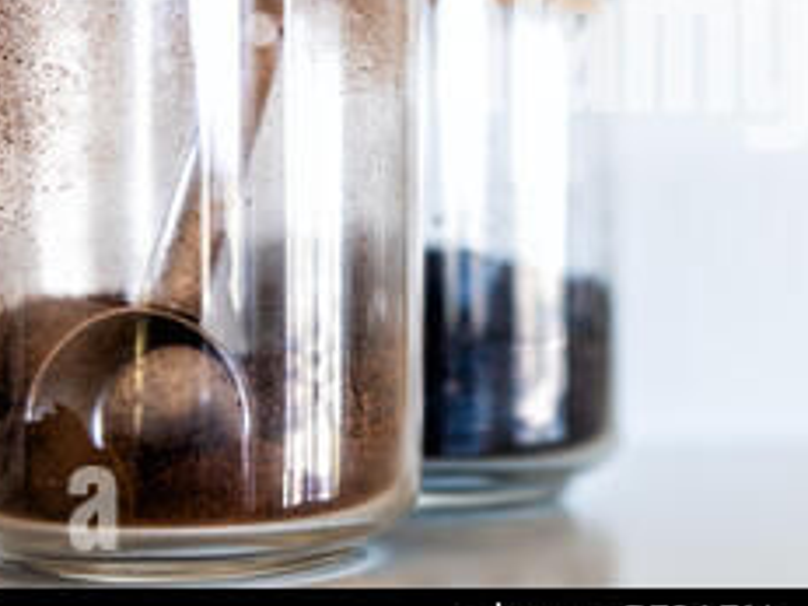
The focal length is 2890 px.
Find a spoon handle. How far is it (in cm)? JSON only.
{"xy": [208, 190], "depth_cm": 59.4}
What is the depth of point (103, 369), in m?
0.586
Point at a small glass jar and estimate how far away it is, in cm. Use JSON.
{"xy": [173, 85], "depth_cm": 59.3}
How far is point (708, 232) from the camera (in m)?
0.866
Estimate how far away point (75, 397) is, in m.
0.586
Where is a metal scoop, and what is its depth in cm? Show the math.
Position in the image: (162, 320)
Opposite edges: (106, 446), (281, 5)
Size in pixels = √((281 − 106)² + (446 − 5)²) = 474 px
Real size ≈ 9.6 cm
Depth = focal length × real size ÷ size in pixels = 2890 × 9.6 ÷ 474 = 58.5 cm
